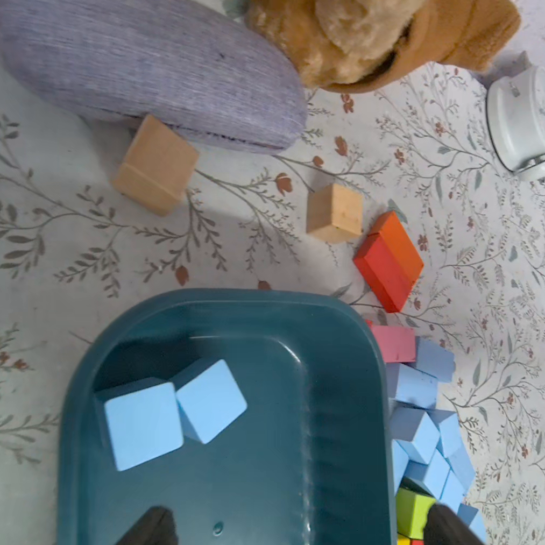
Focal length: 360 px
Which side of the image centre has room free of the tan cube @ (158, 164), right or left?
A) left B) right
B
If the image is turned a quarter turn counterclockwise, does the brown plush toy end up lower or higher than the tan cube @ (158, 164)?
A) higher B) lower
A
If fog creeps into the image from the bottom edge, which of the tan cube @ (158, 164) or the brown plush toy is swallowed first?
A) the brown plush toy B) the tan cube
B
